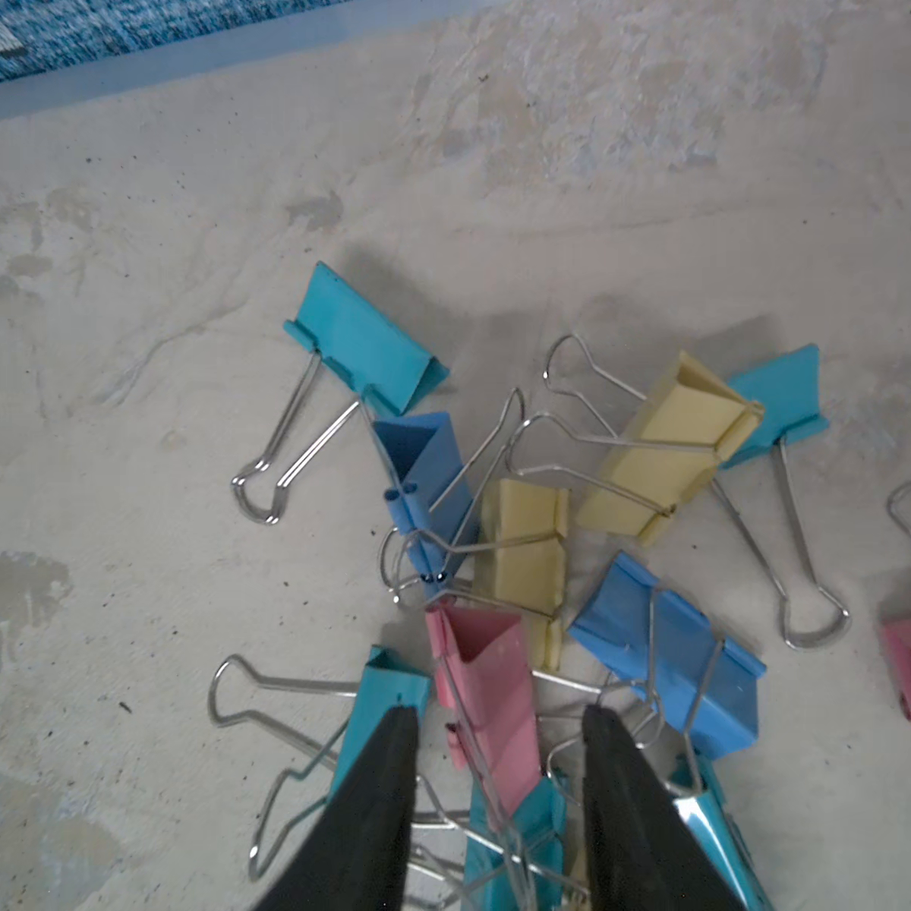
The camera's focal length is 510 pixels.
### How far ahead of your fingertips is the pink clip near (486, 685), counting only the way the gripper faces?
2.4 cm

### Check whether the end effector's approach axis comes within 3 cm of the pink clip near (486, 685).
Yes

